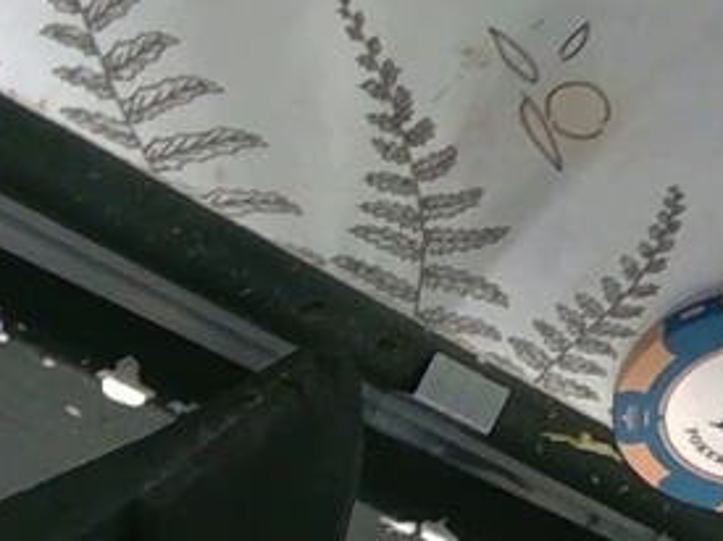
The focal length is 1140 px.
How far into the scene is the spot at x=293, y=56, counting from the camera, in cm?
12.8
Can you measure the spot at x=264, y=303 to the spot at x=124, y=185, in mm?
24
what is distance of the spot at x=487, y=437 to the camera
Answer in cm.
16.8
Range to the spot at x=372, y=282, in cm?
14.6
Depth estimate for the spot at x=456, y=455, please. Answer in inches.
6.7
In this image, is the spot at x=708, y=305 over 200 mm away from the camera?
no
